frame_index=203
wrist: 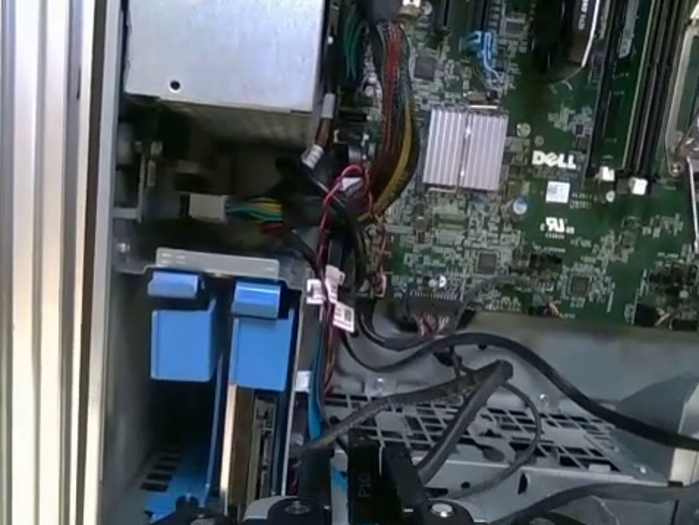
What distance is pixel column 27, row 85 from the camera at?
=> 13.5 in.
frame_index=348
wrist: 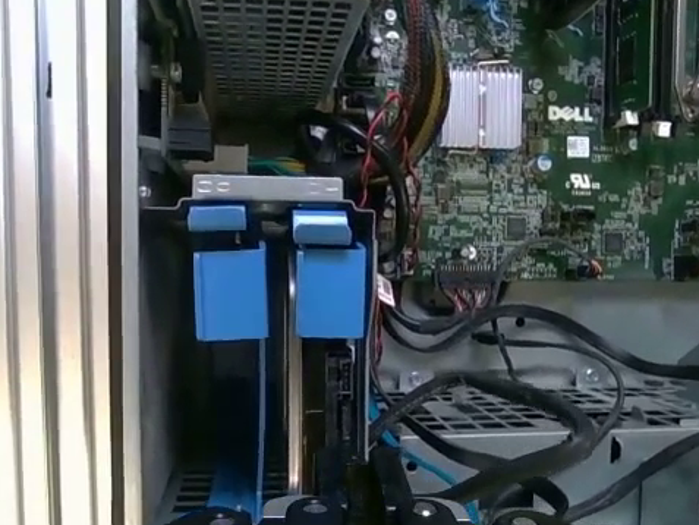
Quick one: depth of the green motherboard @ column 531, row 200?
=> 12.9 in.
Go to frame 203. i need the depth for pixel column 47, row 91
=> 13.6 in.
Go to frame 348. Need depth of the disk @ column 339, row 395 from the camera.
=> 7.0 in.
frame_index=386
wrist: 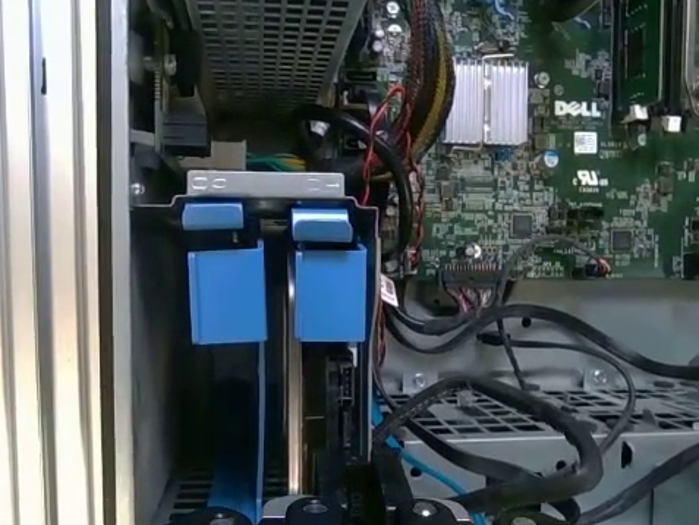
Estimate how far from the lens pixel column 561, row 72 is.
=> 12.7 in.
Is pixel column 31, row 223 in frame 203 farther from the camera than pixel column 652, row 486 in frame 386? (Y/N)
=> Y.
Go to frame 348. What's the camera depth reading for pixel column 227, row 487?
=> 9.0 in.
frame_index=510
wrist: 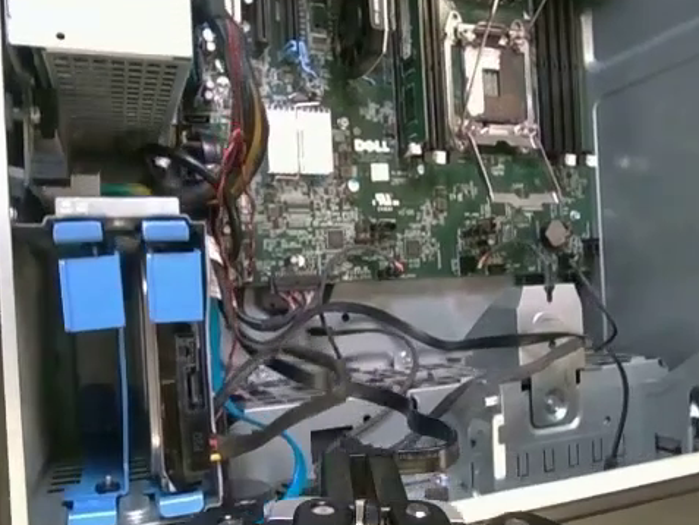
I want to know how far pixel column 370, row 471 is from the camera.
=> 5.7 in.
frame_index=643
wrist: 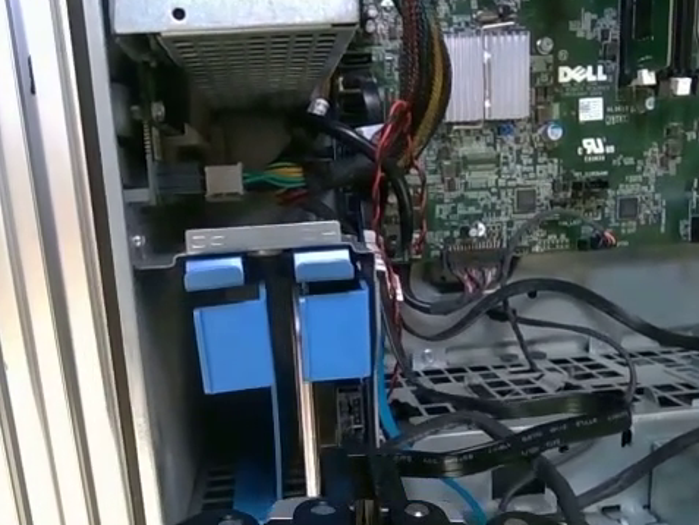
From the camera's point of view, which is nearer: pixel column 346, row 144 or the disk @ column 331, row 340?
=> The disk @ column 331, row 340.
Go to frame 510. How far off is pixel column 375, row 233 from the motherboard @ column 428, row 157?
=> 2.5 in.
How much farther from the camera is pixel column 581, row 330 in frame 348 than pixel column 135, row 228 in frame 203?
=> 5.0 in.
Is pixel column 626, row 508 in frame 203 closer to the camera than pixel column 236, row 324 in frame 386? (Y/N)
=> N.
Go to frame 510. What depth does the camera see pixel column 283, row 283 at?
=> 14.5 in.
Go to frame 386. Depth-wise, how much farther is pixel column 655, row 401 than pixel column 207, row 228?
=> 5.3 in.
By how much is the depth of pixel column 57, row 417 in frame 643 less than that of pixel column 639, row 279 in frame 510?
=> 5.3 in.
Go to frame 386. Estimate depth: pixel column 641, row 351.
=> 13.5 in.
